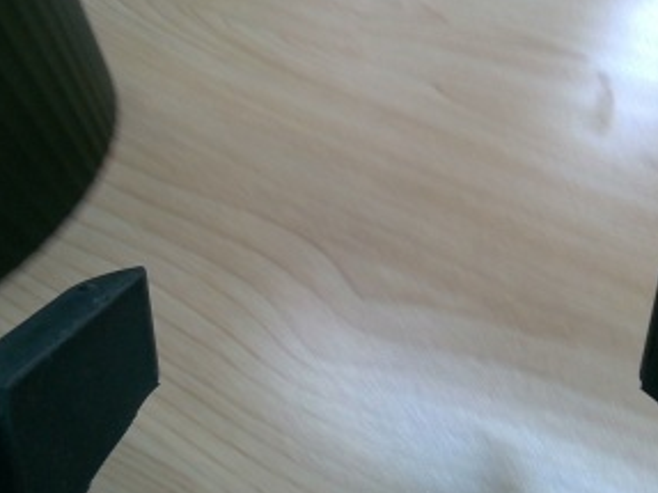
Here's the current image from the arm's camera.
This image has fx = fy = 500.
### Does the spot at 608,124 or the spot at 294,333 sit farther from the camera?
spot at 608,124

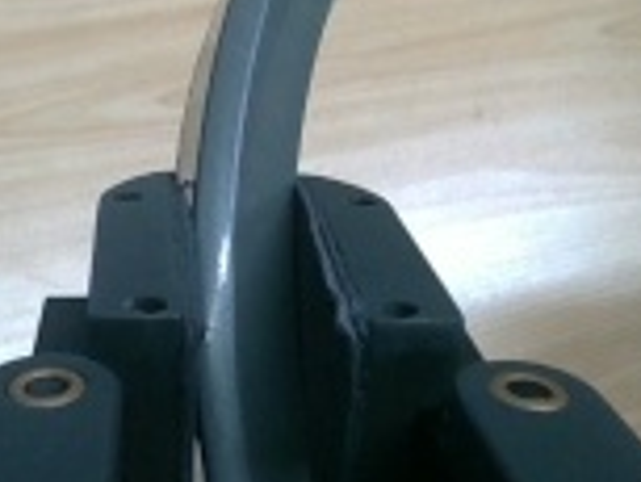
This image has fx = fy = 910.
### Does the spot at 10,140 or the spot at 106,274 sit farther from the camera?
spot at 10,140

